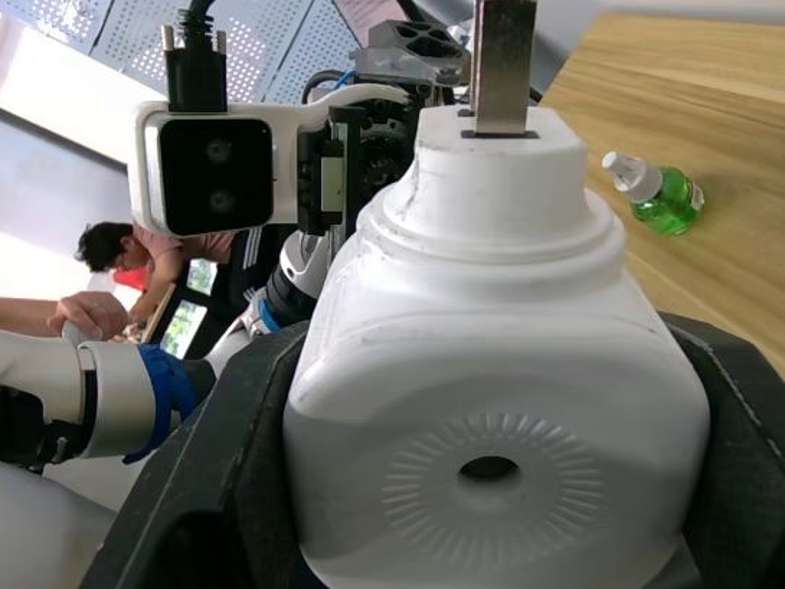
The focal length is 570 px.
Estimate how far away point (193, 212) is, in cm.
19.9
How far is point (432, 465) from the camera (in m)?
0.072
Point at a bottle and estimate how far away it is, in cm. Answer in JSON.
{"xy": [666, 199], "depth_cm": 39.8}
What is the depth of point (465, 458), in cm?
7.2
